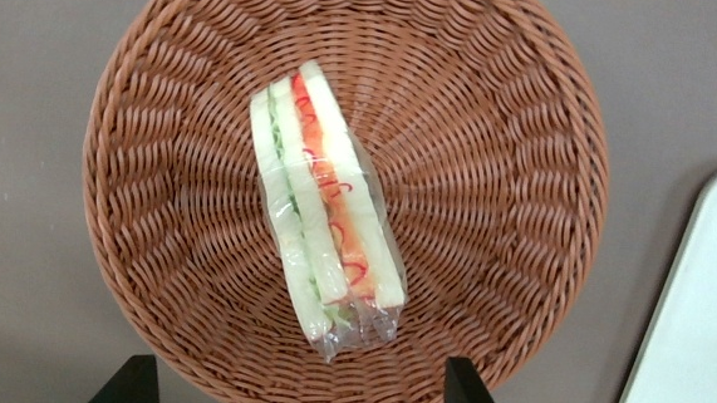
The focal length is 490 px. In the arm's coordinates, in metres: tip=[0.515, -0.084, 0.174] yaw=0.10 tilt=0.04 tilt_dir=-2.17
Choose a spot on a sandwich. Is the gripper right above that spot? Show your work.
Sandwich: pixel (324, 215)
Spot straight below the gripper: (315, 310)
Error right in the image ≈ 0.003 m
Error up in the image ≈ 0.036 m
Image right, in the arm's axes = (cos(yaw), sin(yaw)) = (cos(0.10), sin(0.10)) = (0.995, 0.100)
Image up, in the arm's axes = (-sin(yaw), cos(yaw)) = (-0.100, 0.995)
Move = error right × image right + error up × image up = 0.003 × (0.995, 0.100) + 0.036 × (-0.100, 0.995) = (-0.001, 0.036) m
New position = tip + move = (0.515, -0.084) + (-0.001, 0.036) = (0.514, -0.048) m
Distance to move = √((-0.001)² + 0.036²) = 0.036 m
Lined up (within 0.02 m)? 0.036 ≥ 0.02, so no
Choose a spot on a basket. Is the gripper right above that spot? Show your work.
Basket: pixel (501, 88)
Spot straight below the gripper: (315, 310)
Error right in the image ≈ 0.104 m
Error up in the image ≈ 0.096 m
Image right, in the arm's axes = (cos(yaw), sin(yaw)) = (cos(0.10), sin(0.10)) = (0.995, 0.100)
Image up, in the arm's axes = (-sin(yaw), cos(yaw)) = (-0.100, 0.995)
Move = error right × image right + error up × image up = 0.104 × (0.995, 0.100) + 0.096 × (-0.100, 0.995) = (0.094, 0.106) m
New position = tip + move = (0.515, -0.084) + (0.094, 0.106) = (0.609, 0.022) m
Distance to move = √(0.094² + 0.106²) = 0.142 m
Lined up (within 0.02 m)? 0.142 ≥ 0.02, so no
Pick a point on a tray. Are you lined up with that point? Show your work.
Tray: pixel (691, 378)
Spot straight below the gripper: (315, 310)
Error right in the image ≈ 0.260 m
Error up in the image ≈ -0.107 m
Image right, in the arm's axes = (cos(yaw), sin(yaw)) = (cos(0.10), sin(0.10)) = (0.995, 0.100)
Image up, in the arm's axes = (-sin(yaw), cos(yaw)) = (-0.100, 0.995)
Move = error right × image right + error up × image up = 0.260 × (0.995, 0.100) + (-0.107) × (-0.100, 0.995) = (0.269, -0.080) m
New position = tip + move = (0.515, -0.084) + (0.269, -0.080) = (0.784, -0.164) m
Distance to move = √(0.269² + (-0.080)²) = 0.281 m
Lined up (within 0.02 m)? 0.281 ≥ 0.02, so no
